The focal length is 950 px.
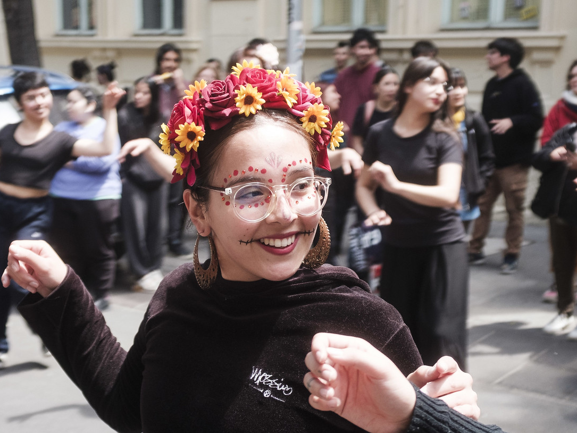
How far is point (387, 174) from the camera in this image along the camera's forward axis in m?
4.49

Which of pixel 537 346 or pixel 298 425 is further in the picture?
pixel 537 346

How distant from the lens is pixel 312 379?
140 centimetres

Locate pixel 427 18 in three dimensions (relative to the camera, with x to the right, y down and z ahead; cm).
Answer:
(162, -230, 1126)

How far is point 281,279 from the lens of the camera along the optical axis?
1778 mm

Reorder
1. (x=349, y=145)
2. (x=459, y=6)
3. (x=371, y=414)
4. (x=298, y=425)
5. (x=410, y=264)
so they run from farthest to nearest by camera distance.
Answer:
(x=459, y=6), (x=349, y=145), (x=410, y=264), (x=298, y=425), (x=371, y=414)

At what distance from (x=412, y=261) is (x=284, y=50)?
744 cm

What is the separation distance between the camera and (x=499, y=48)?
8.75 m

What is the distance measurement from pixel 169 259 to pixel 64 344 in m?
7.03

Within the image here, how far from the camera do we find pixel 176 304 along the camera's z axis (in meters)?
1.93

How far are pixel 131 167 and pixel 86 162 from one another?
1.03 meters

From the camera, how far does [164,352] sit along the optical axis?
74.5 inches

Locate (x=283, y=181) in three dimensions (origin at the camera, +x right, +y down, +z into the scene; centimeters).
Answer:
(-1, -6, 178)

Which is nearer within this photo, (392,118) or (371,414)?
(371,414)

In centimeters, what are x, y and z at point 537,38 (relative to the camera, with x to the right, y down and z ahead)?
(258, -185, 1003)

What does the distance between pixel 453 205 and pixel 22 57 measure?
7.79m

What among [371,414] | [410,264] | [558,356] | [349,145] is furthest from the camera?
[349,145]

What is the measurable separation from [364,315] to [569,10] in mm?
8836

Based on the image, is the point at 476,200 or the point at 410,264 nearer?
the point at 410,264

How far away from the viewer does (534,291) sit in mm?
7780

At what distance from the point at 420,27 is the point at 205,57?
330 cm

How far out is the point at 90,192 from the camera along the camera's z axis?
706 centimetres

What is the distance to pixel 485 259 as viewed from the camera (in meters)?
8.85
